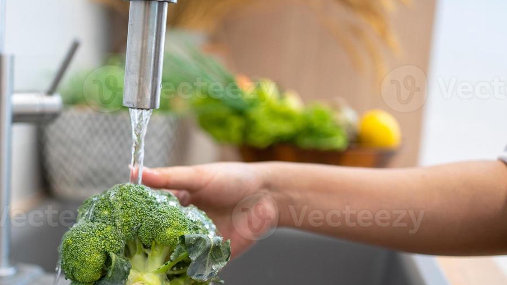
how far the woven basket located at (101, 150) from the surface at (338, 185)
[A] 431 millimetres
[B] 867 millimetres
A
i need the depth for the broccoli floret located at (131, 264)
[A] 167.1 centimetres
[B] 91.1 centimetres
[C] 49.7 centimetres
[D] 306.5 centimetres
B
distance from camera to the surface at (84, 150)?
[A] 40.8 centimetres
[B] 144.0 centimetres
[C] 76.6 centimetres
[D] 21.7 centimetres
B
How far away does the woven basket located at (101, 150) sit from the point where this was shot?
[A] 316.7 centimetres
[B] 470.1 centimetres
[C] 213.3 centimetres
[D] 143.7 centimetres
D
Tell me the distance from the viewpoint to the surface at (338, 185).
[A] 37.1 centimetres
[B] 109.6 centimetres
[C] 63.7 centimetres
B
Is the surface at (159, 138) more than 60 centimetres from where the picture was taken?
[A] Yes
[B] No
A
